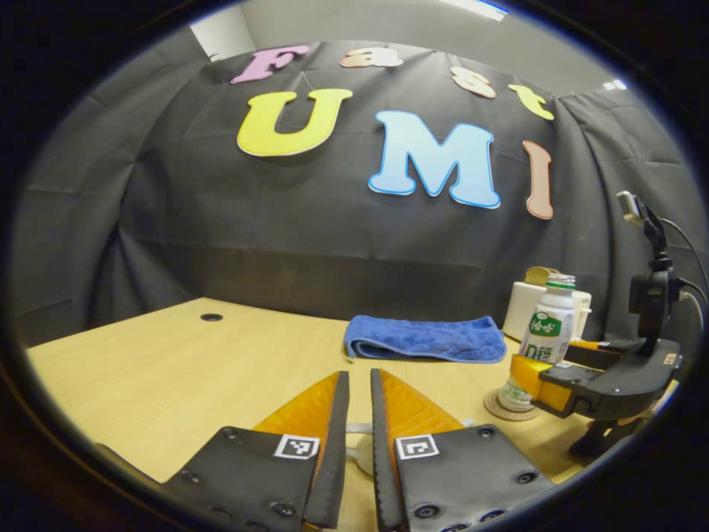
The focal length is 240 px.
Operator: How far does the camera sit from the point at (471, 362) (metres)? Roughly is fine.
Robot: 0.41 m
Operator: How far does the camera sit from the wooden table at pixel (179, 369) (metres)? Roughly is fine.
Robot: 0.26 m
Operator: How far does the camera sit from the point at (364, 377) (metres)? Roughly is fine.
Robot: 0.36 m
